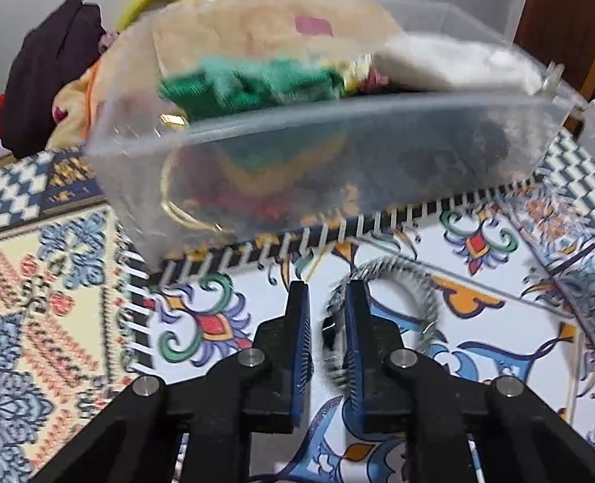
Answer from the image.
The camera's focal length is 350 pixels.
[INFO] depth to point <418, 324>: 147 millimeters.
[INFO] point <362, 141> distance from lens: 134 millimeters.
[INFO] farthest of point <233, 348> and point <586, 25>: Point <586, 25>.
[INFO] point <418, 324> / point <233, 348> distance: 83 millimeters.
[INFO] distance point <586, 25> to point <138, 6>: 2301 millimeters.
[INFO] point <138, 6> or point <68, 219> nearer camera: Point <68, 219>.
